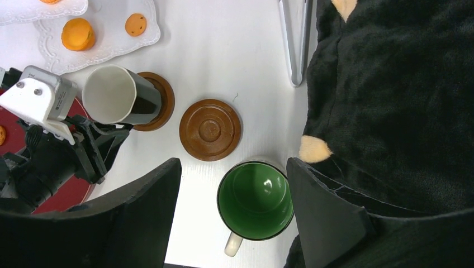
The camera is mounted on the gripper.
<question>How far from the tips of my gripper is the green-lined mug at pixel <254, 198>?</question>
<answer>About 0.281 meters</answer>
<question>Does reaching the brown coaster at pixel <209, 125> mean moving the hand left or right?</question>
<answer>Left</answer>
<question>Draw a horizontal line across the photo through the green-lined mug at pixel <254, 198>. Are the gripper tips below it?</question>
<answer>No</answer>
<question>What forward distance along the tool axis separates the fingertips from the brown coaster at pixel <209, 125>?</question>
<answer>About 0.199 meters</answer>
